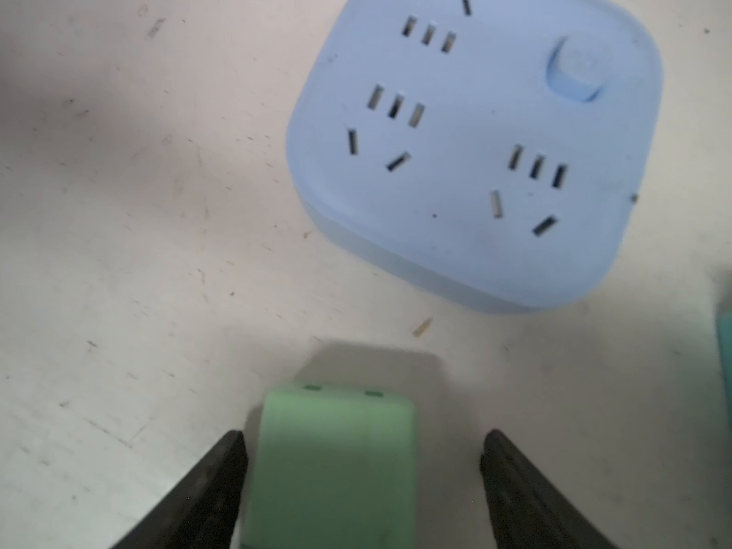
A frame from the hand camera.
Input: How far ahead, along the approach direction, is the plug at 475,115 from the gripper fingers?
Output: Approximately 34mm.
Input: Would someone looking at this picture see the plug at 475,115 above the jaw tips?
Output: Yes.
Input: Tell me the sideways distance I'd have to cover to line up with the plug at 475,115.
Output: 32mm to the right or so.
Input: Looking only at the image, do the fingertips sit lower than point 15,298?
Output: Yes.
